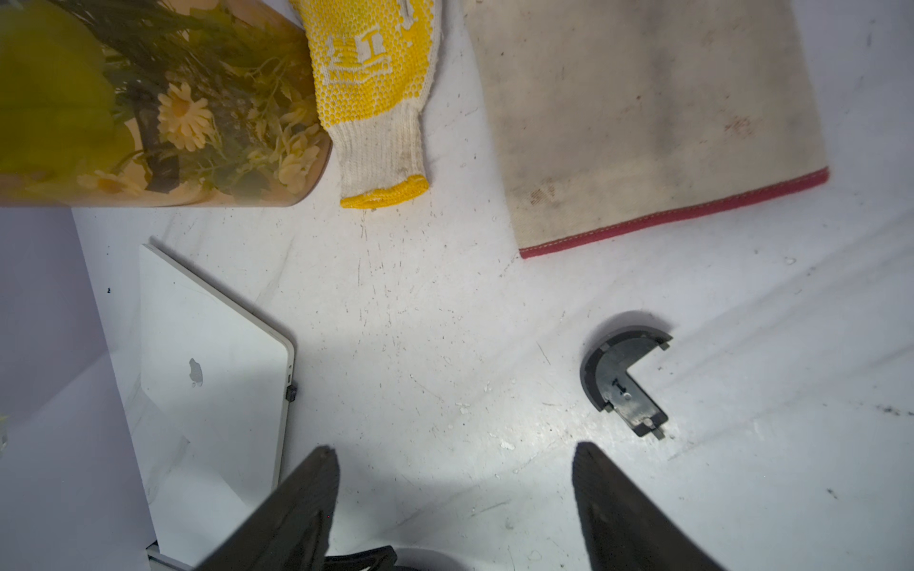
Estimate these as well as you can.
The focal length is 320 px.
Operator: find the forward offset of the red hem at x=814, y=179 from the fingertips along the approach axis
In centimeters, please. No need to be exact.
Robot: 7cm from the fingertips.
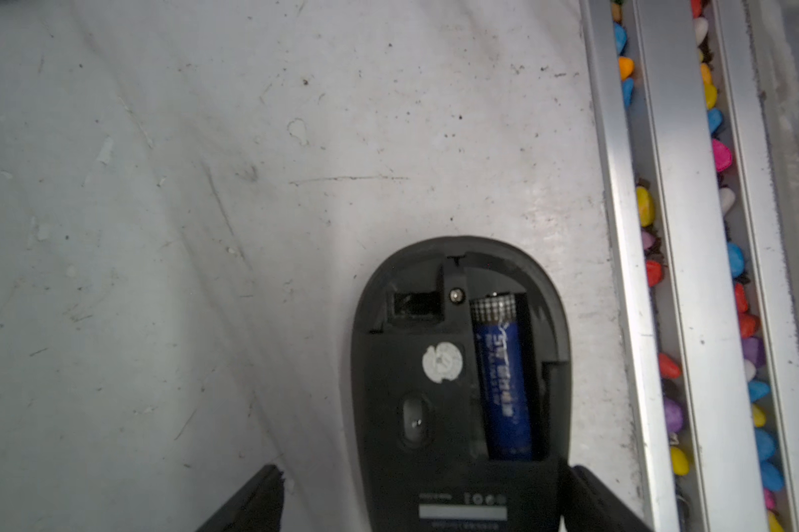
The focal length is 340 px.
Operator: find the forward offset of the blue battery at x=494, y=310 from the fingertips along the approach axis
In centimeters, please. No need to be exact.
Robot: 2cm from the fingertips.
